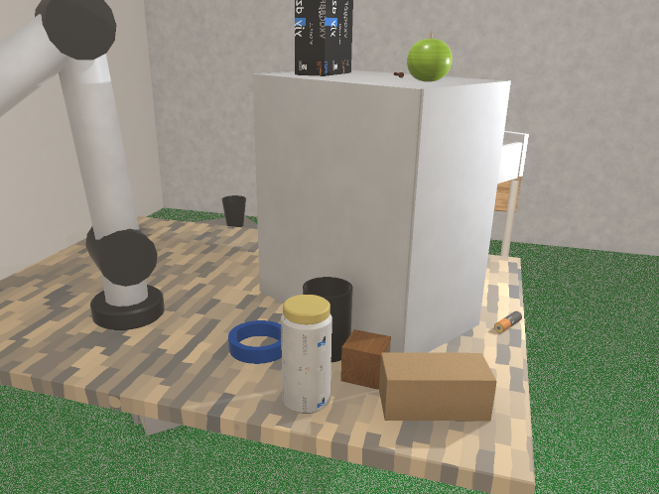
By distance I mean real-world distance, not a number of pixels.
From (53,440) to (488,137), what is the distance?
1.770 m

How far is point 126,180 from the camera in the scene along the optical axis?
0.921m

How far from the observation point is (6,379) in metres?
0.848

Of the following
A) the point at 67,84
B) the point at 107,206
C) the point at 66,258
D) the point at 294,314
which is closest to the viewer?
the point at 294,314

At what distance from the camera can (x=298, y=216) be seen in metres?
0.979

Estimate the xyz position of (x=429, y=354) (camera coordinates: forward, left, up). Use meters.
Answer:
(0.791, -0.138, -0.149)

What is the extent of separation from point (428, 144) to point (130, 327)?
1.903ft

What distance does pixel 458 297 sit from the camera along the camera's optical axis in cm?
93.6

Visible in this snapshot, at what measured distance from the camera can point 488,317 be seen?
1.037m

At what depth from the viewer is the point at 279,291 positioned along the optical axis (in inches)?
42.28

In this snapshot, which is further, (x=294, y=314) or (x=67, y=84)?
(x=67, y=84)

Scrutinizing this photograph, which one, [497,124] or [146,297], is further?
[146,297]

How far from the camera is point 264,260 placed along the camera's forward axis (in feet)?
3.566

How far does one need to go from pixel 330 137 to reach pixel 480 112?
0.221 meters

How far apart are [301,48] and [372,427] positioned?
0.606 m

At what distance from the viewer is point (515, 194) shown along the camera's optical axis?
2.039 m

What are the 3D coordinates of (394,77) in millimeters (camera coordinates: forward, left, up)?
(917, -103, 269)
